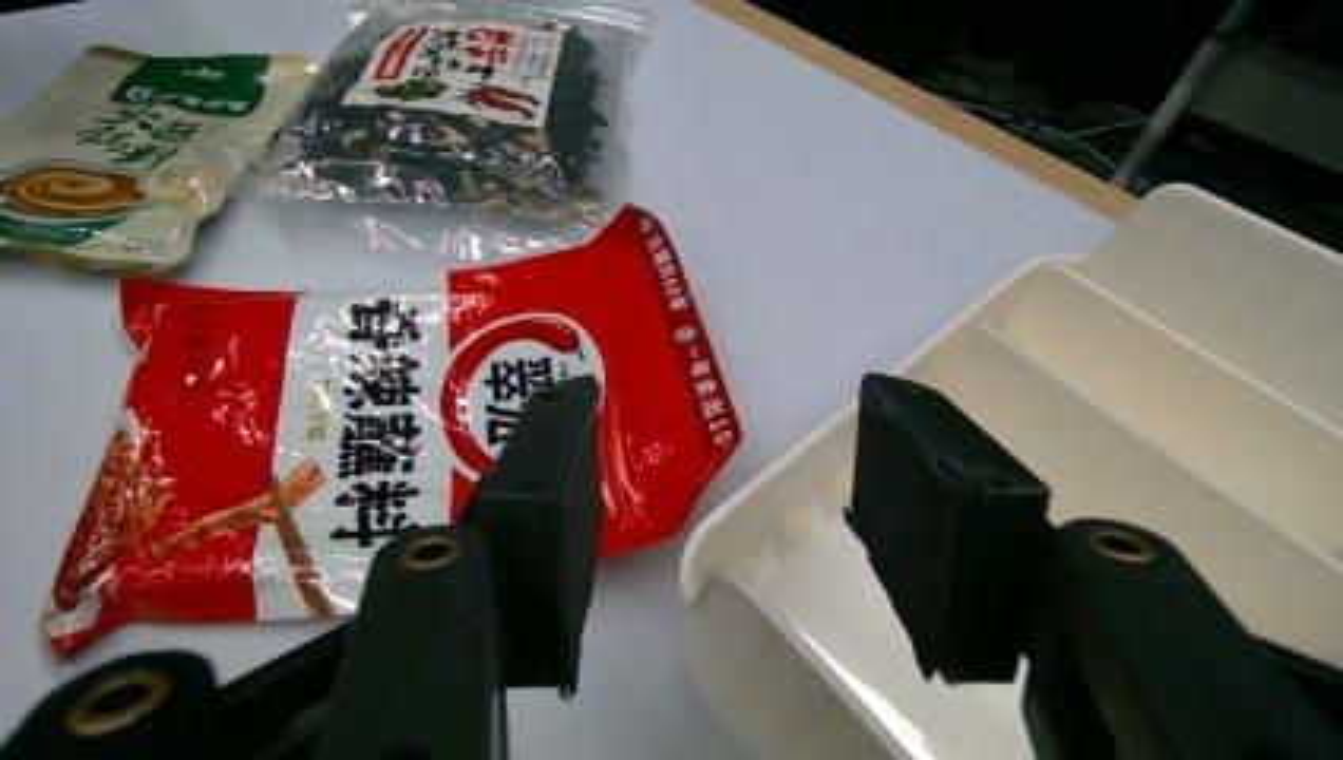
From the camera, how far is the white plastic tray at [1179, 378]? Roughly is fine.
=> around 23 centimetres
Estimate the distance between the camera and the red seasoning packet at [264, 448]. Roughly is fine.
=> around 23 centimetres
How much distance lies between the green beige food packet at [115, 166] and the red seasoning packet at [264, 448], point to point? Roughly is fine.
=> around 20 centimetres
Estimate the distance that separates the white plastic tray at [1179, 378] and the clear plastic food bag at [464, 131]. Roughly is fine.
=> around 32 centimetres
